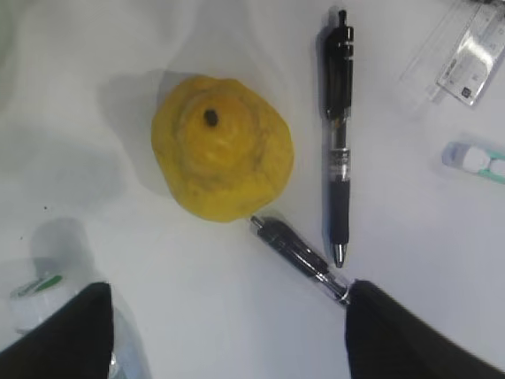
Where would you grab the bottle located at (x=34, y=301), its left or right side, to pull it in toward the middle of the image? right
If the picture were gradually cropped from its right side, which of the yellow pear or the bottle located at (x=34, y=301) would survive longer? the bottle
